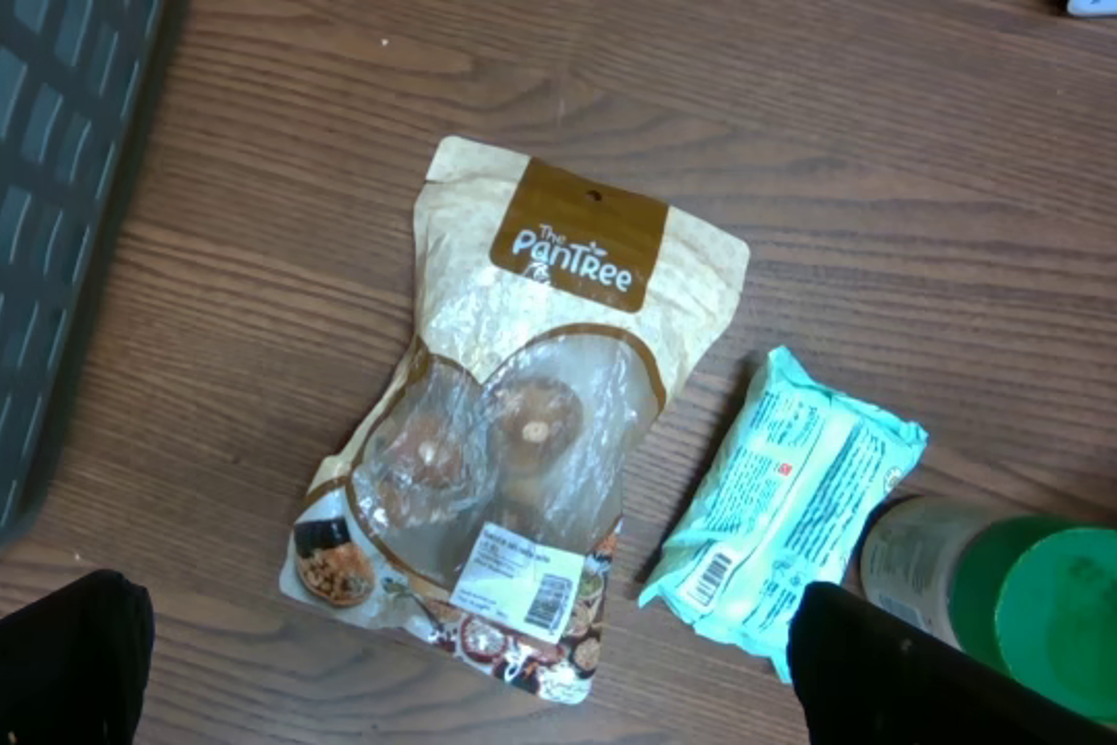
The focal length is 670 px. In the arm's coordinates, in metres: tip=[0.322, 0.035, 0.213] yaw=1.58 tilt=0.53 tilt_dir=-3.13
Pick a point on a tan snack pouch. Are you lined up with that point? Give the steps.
Tan snack pouch: at (578, 282)
Where the gripper would land: (462, 489)
Gap right in the image ≈ 0.050 m
Gap up in the image ≈ 0.089 m
Image right, in the arm's axes = (cos(yaw), sin(yaw)) = (cos(1.58), sin(1.58)) = (-0.009, 1.000)
Image up, in the arm's axes = (-sin(yaw), cos(yaw)) = (-1.000, -0.009)
Move = gap right × image right + gap up × image up = 0.050 × (-0.009, 1.000) + 0.089 × (-1.000, -0.009) = (-0.089, 0.049) m
New position = tip + move = (0.322, 0.035) + (-0.089, 0.049) = (0.233, 0.084) m
Distance to move = √((-0.089)² + 0.049²) = 0.102 m
Lined up (within 0.02 m)? 0.102 ≥ 0.02, so no
